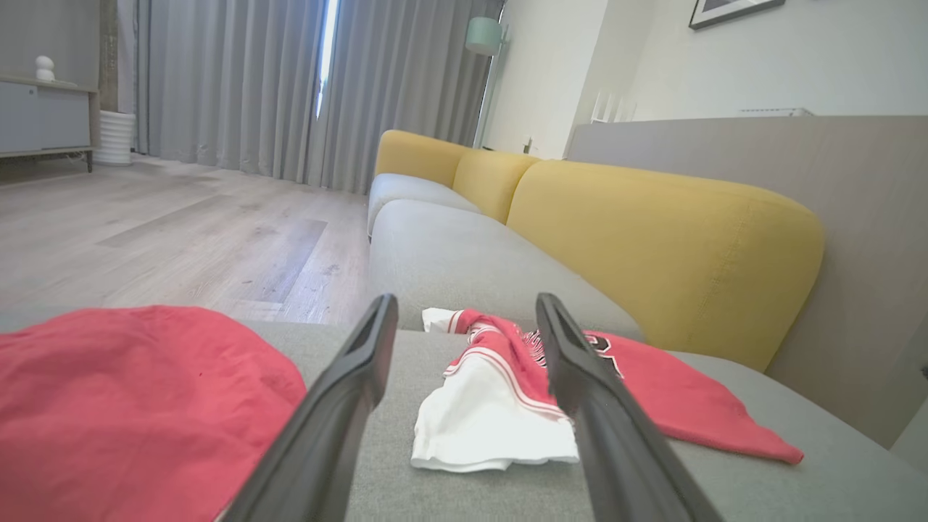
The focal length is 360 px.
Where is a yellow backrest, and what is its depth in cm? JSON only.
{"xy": [697, 249], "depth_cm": 72.7}
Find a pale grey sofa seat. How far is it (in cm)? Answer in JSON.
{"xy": [452, 262], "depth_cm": 77.6}
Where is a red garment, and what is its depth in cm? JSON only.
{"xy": [149, 394], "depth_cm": 20.9}
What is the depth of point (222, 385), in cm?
24.3
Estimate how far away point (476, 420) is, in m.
0.28
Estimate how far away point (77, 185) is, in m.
1.77
